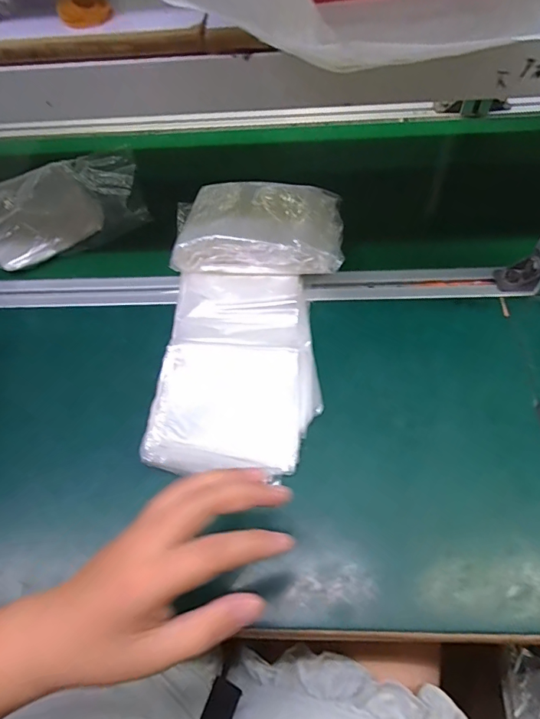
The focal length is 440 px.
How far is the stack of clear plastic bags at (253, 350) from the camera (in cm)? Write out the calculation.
Edge pixels: (270, 182), (223, 469)
Actual span: about 28.6 cm
Span in pixels = sqrt((270 - 223)^2 + (469 - 182)^2) = 291 px
Distance = focal length * actual span / span in pixels = 440 * 28.6 / 291 = 43.2 cm
